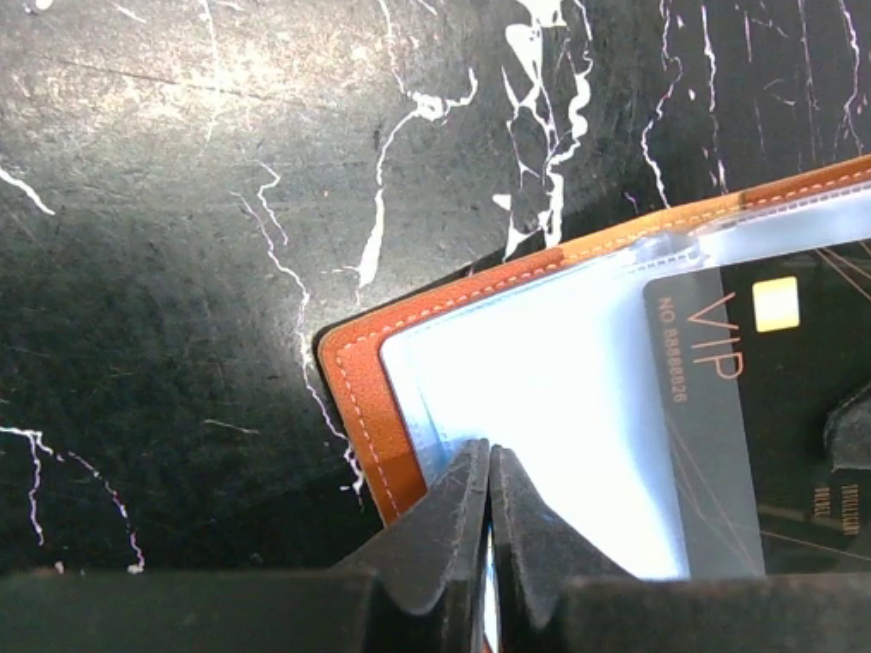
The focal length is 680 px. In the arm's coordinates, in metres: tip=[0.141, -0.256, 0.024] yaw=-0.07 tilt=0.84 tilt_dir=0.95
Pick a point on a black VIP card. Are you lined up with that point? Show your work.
Black VIP card: at (818, 409)
Going straight down, the gripper lands at: (465, 450)
Error right in the picture ≈ 0.060 m
Error up in the picture ≈ 0.013 m
Picture right, in the arm's axes = (cos(yaw), sin(yaw)) = (cos(-0.07), sin(-0.07)) = (0.998, -0.070)
Picture up, in the arm's axes = (-sin(yaw), cos(yaw)) = (0.070, 0.998)
Move = error right × picture right + error up × picture up = 0.060 × (0.998, -0.070) + 0.013 × (0.070, 0.998) = (0.061, 0.009) m
Goal = tip + move = (0.141, -0.256) + (0.061, 0.009) = (0.202, -0.247) m
Distance to move = √(0.061² + 0.009²) = 0.062 m
Lined up (within 0.02 m)? 0.062 ≥ 0.02, so no
